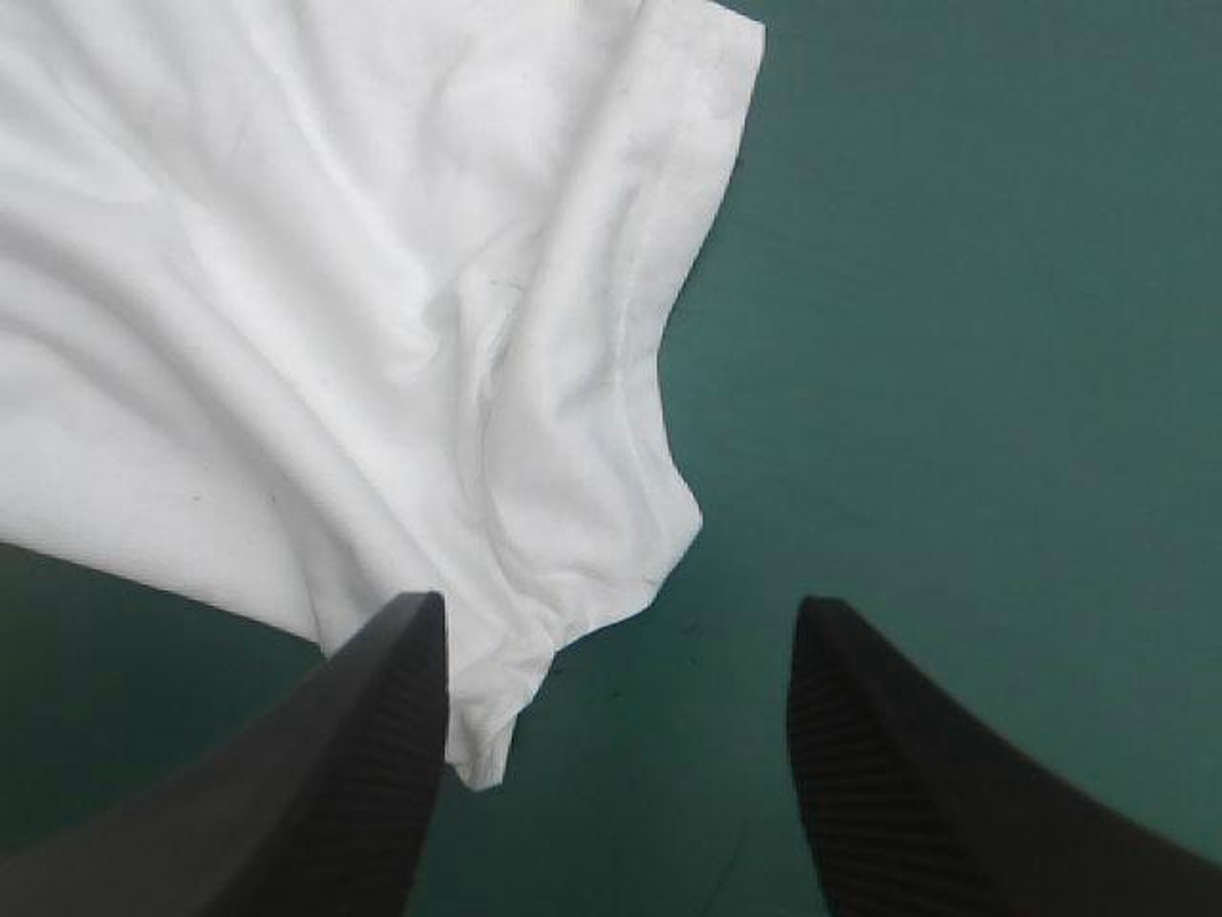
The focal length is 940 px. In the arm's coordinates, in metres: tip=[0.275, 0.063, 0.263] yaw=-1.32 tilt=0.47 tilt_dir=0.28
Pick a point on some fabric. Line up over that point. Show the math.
Fabric: pixel (346, 262)
Going straight down, the gripper lands at: (618, 574)
Offset right in the picture ≈ -0.091 m
Offset up in the picture ≈ 0.100 m
Picture right, in the arm's axes = (cos(yaw), sin(yaw)) = (cos(-1.32), sin(-1.32)) = (0.248, -0.969)
Picture up, in the arm's axes = (-sin(yaw), cos(yaw)) = (0.969, 0.248)
Move = offset right × picture right + offset up × picture up = -0.091 × (0.248, -0.969) + 0.100 × (0.969, 0.248) = (0.074, 0.113) m
Goal = tip + move = (0.275, 0.063) + (0.074, 0.113) = (0.349, 0.176) m
Distance to move = √(0.074² + 0.113²) = 0.135 m
Lined up to begin with (within 0.02 m)? 0.135 ≥ 0.02, so no
